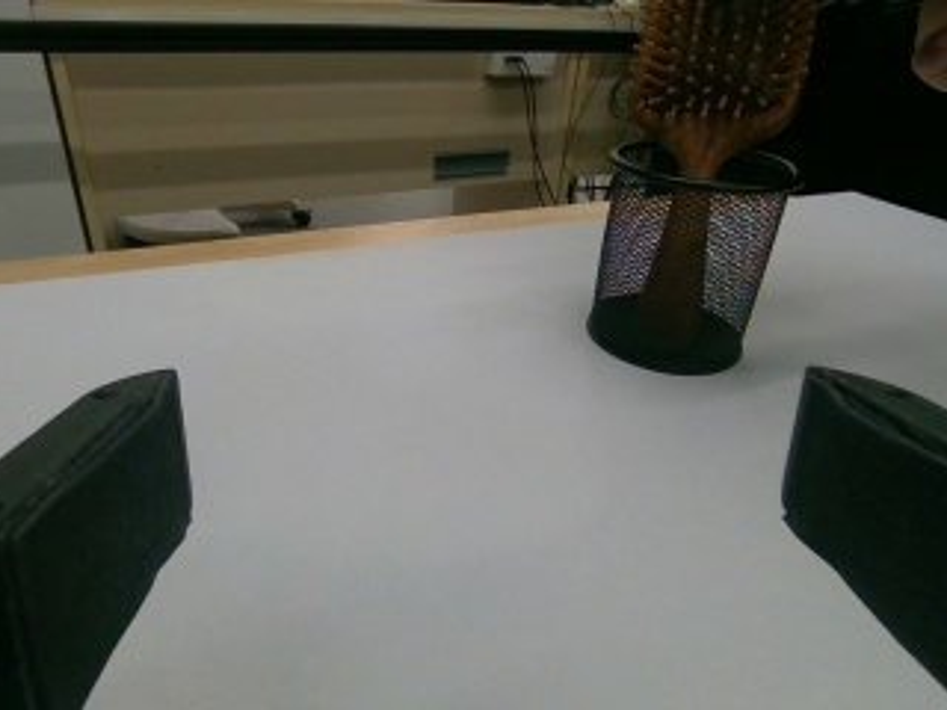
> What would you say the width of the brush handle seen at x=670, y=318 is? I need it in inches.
Approximately 0.9 in.
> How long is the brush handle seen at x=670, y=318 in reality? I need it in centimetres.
Somewhere around 8.0 cm.
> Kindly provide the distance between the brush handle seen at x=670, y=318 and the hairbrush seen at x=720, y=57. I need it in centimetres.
Close to 13.0 cm.
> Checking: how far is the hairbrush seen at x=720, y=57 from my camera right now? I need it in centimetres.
31.2 cm or so.
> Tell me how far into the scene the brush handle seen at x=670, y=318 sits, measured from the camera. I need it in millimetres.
Roughly 314 mm from the viewpoint.
